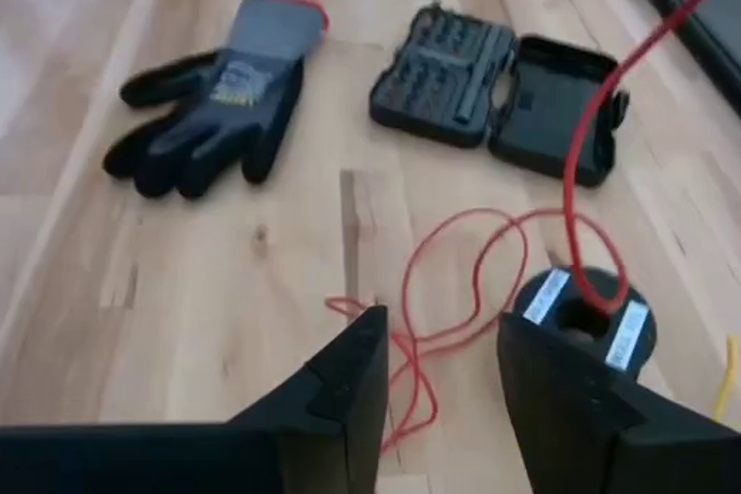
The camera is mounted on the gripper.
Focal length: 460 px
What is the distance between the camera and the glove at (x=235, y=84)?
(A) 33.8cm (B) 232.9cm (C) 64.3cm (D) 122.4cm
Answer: (A)
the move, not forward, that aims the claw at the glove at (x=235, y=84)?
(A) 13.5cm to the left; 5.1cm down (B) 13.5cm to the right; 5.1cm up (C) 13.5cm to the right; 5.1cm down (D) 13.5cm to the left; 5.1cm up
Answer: (D)
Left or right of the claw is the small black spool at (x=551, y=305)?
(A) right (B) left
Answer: (A)
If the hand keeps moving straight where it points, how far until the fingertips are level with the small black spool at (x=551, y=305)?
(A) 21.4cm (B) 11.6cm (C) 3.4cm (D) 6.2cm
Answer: (B)
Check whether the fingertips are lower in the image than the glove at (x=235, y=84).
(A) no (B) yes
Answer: (B)
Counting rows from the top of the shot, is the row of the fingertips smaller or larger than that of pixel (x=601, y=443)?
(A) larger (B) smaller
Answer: (B)
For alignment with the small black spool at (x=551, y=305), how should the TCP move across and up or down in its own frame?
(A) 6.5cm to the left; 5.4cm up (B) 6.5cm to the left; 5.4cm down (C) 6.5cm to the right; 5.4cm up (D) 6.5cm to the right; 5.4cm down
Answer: (D)
